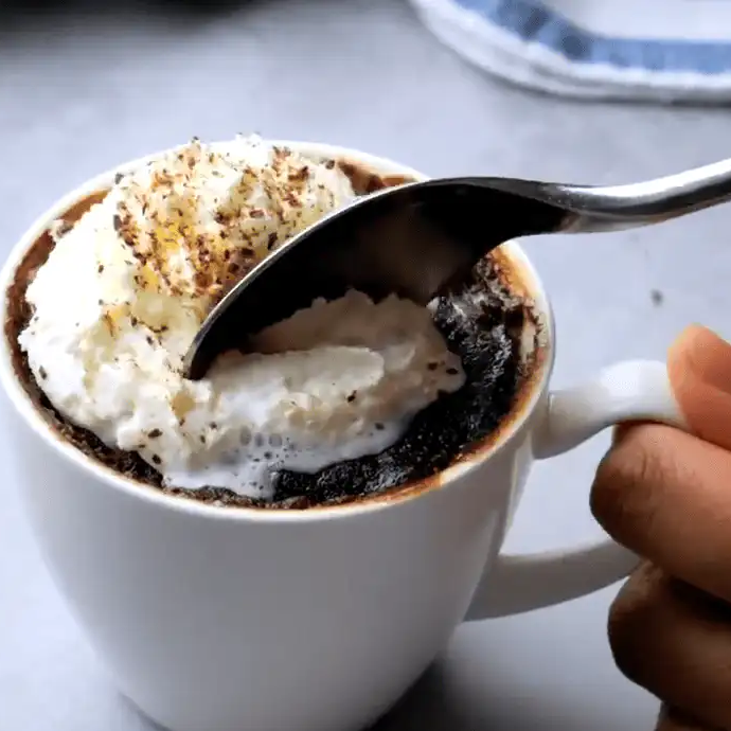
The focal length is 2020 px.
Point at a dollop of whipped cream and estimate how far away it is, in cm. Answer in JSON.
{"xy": [174, 288], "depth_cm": 31.1}
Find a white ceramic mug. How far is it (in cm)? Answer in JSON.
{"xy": [315, 570], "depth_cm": 29.4}
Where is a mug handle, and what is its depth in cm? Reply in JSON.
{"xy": [557, 439], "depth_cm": 31.4}
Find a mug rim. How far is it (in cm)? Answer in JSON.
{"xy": [265, 513], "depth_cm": 28.8}
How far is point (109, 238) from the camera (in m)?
0.318
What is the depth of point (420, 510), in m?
0.294
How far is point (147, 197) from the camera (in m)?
0.322
